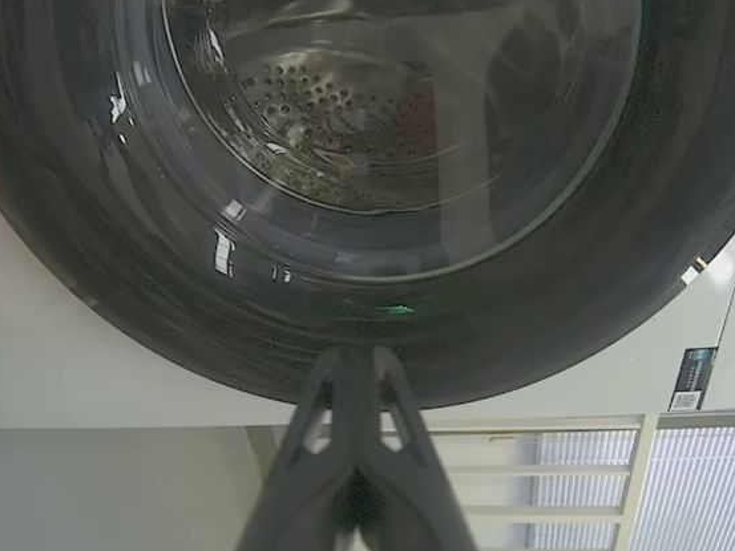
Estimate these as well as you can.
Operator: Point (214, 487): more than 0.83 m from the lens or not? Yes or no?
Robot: Yes
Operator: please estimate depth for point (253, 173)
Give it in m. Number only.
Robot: 0.468
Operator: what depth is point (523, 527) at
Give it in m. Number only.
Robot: 2.097
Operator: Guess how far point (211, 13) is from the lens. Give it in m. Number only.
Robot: 0.421
